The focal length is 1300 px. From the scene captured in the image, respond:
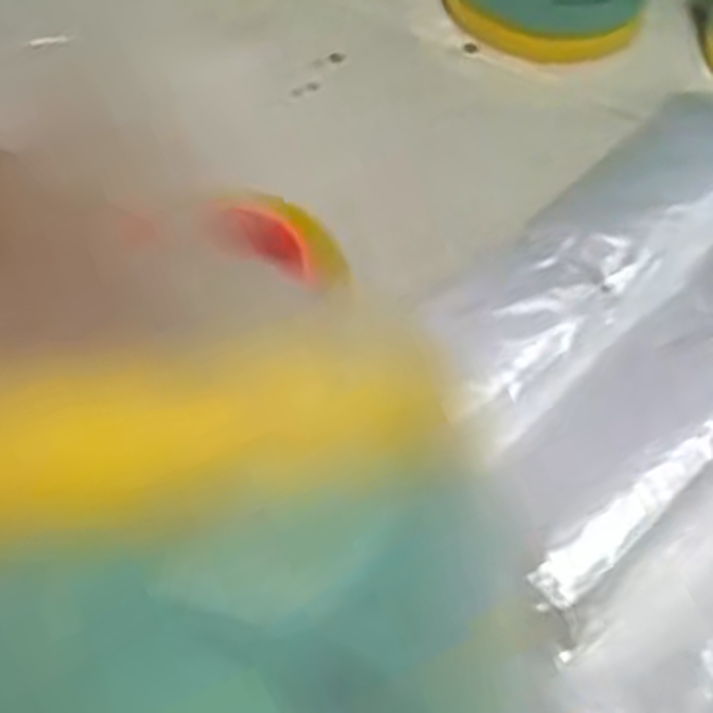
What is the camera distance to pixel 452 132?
2.483 ft

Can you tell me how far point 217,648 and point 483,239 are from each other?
52.7cm

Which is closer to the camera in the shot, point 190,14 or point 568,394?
point 568,394

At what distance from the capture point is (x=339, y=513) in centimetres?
21.6

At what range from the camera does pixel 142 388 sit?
0.20 metres

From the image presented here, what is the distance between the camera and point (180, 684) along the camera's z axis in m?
0.20

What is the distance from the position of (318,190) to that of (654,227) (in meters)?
0.20

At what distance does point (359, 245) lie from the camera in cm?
71.3

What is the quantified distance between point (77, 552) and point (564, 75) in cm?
64.1

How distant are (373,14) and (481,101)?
11.4 cm

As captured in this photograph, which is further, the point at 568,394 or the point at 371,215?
the point at 371,215

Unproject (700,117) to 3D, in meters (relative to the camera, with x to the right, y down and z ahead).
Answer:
(0.195, -0.136, 0.729)

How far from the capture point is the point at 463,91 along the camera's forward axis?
779 millimetres

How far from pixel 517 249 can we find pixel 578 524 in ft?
0.53

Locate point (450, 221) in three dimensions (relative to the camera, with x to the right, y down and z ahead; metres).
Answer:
(0.052, -0.075, 0.719)

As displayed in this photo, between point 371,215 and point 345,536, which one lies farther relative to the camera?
point 371,215

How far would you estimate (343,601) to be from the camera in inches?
8.35

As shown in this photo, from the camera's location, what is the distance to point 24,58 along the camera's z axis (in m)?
0.78

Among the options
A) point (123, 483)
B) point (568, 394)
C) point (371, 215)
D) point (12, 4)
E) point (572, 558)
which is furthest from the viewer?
point (12, 4)

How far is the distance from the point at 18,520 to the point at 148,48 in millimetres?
633

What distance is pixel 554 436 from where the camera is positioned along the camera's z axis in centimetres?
57.1

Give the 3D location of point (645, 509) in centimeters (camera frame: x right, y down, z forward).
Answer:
(11.9, 6.3, 53.6)

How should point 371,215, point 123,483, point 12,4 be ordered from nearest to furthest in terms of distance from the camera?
1. point 123,483
2. point 371,215
3. point 12,4
